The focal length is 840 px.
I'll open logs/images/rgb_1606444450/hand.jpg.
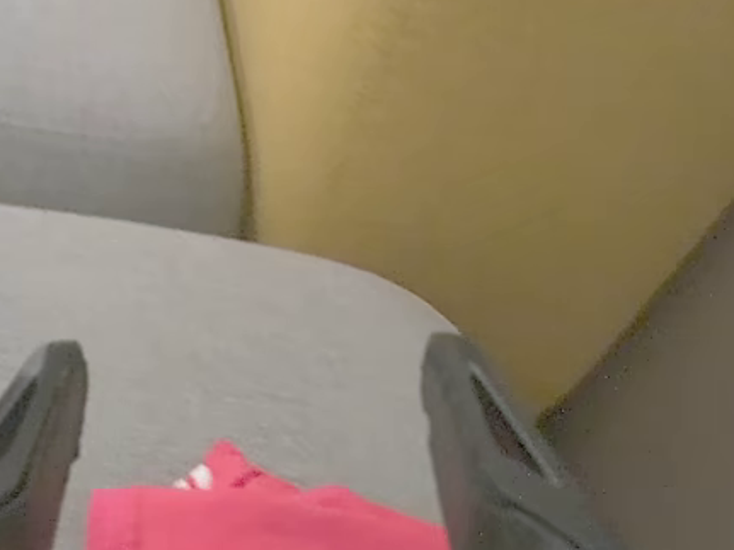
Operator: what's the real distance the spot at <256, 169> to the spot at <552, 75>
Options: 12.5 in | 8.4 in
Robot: 8.4 in
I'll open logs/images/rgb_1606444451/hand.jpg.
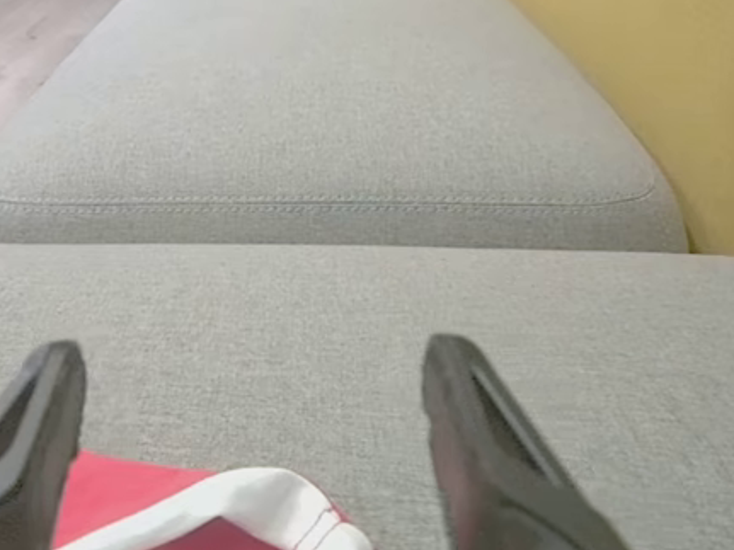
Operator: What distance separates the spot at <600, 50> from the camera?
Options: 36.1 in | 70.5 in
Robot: 36.1 in
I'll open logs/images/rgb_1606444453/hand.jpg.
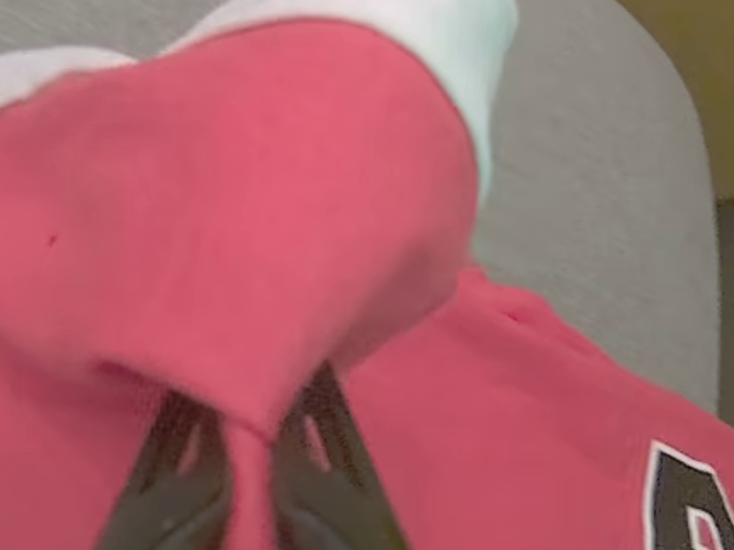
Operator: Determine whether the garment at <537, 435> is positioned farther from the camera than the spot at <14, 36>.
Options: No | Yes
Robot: Yes
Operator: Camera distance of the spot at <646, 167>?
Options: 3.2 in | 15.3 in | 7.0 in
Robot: 15.3 in
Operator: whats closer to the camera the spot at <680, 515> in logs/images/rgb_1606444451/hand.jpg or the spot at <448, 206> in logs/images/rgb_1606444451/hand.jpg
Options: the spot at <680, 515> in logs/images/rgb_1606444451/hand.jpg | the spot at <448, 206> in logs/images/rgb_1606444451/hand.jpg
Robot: the spot at <680, 515> in logs/images/rgb_1606444451/hand.jpg
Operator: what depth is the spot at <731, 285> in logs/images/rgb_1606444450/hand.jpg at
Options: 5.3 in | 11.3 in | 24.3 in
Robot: 24.3 in
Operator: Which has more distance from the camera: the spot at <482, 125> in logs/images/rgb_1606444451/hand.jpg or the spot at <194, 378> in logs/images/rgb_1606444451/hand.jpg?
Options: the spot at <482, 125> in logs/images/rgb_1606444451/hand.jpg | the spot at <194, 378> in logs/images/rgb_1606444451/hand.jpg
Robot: the spot at <482, 125> in logs/images/rgb_1606444451/hand.jpg
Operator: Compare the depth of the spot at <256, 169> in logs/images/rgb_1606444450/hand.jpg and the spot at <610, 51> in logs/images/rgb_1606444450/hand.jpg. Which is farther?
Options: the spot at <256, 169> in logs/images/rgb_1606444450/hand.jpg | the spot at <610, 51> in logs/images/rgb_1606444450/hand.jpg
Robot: the spot at <256, 169> in logs/images/rgb_1606444450/hand.jpg
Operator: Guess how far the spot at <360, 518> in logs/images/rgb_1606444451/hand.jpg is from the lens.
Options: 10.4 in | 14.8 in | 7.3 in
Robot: 10.4 in
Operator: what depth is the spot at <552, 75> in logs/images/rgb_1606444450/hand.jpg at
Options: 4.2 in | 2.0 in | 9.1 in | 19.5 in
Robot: 19.5 in
